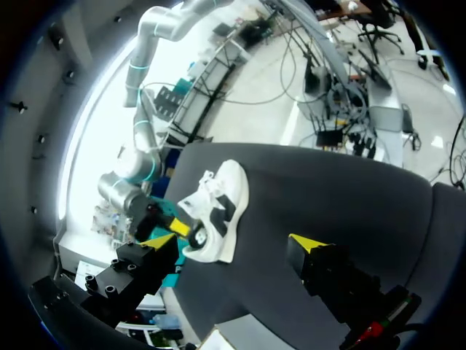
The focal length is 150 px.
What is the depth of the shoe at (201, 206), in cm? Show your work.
True size ≈ 15.0 cm
Opposite edges: (180, 201), (239, 217)
Size in the image = √((239 − 180)² + (217 − 201)²) = 61 px
Depth = focal length × true size / size in the image = 150 × 15.0 / 61 = 36.9 cm
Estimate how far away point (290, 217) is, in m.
0.29
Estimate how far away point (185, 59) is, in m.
2.50
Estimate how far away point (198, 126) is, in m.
3.25
